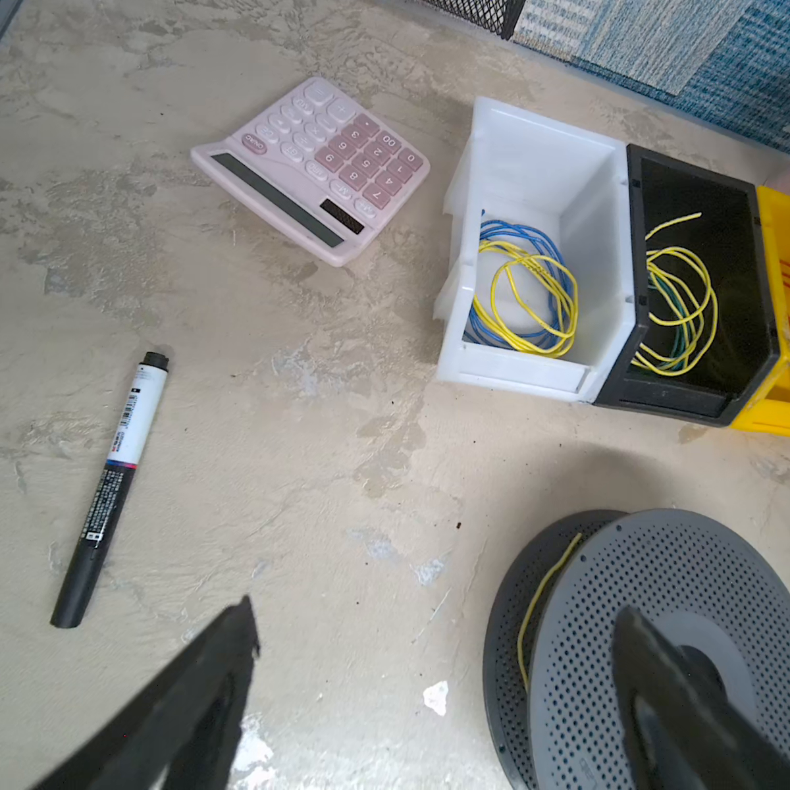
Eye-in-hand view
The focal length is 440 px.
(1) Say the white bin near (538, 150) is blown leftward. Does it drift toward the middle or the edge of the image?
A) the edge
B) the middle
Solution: B)
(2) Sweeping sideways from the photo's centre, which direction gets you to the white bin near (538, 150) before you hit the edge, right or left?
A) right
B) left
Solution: A)
